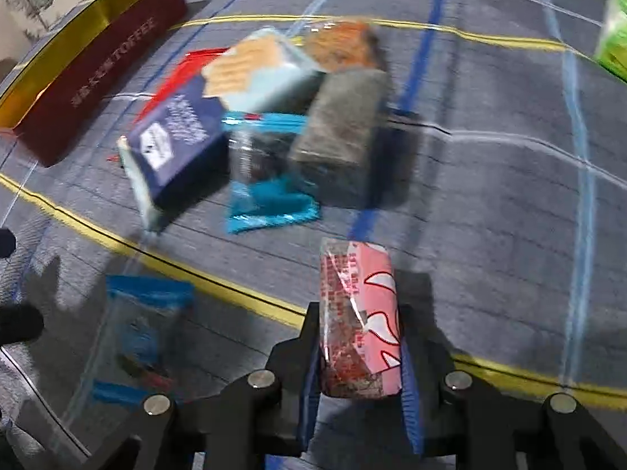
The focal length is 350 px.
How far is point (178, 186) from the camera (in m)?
0.155
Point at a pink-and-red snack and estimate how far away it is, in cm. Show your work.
Pixel: (359, 315)
Edge pixels: (320, 319), (397, 317)
Size in the image = √((397 - 320)² + (319 - 317)²) = 77 px
Actual size ≈ 2.3 cm
Distance from the camera = focal length × actual size / size in the image = 350 × 2.3 / 77 = 10.5 cm
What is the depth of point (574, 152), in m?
0.158
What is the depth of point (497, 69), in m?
0.196
